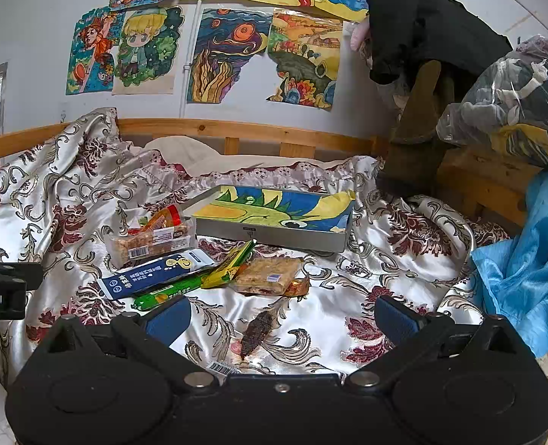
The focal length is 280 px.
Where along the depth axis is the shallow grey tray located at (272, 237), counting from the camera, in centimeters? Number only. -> 48.9
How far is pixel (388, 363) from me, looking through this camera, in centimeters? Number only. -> 5.9
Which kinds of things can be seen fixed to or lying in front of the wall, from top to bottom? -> Colourful paintings, a wooden rail, patterned fabric, a shallow box and several packets.
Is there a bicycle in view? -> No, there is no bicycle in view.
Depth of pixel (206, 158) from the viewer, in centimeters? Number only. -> 88.4
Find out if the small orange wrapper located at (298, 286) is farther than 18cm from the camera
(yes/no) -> Yes
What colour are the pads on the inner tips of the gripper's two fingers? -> The pads are blue.
